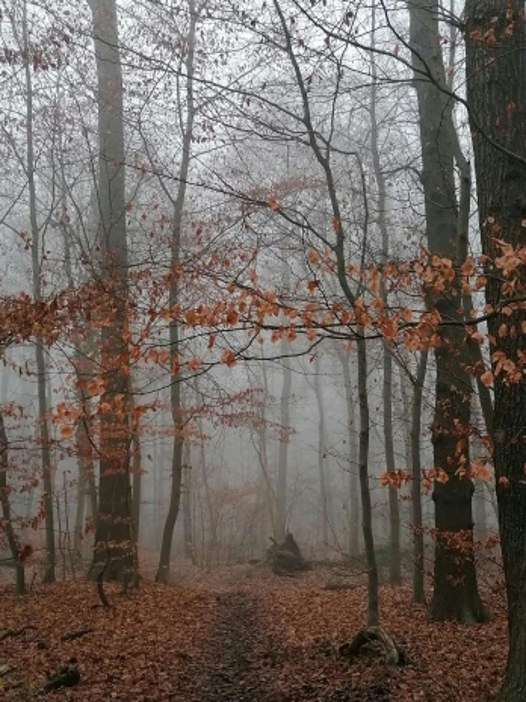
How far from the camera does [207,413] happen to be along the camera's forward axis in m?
15.1

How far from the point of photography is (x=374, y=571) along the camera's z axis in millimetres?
8990

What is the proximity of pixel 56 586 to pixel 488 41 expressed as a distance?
11887mm

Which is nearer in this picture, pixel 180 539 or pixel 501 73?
pixel 501 73

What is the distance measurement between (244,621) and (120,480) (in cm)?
379

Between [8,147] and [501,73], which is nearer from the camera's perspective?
[501,73]

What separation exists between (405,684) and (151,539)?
27.8 m

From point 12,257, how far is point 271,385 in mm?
21506

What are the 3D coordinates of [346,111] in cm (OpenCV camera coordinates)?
(175, -506, 1593)

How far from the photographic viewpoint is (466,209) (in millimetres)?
8697

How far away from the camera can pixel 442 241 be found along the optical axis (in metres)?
10.2

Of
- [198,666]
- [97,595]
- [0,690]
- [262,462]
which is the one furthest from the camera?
[262,462]

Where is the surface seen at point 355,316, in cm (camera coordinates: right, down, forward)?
(61, -22, 486)

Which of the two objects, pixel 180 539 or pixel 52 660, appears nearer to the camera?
pixel 52 660

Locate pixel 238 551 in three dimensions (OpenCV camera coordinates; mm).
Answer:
(-874, 6986, 24726)

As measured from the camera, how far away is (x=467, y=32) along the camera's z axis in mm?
5914

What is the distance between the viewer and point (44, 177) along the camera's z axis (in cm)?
1654

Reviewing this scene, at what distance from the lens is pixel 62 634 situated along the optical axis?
9.30 metres

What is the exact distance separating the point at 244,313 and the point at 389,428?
9138 millimetres

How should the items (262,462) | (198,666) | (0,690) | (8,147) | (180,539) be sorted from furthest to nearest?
(180,539) > (262,462) > (8,147) > (198,666) > (0,690)

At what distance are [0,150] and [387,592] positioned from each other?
484 inches

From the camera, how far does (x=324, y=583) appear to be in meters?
16.5

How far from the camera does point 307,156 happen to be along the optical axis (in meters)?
18.9
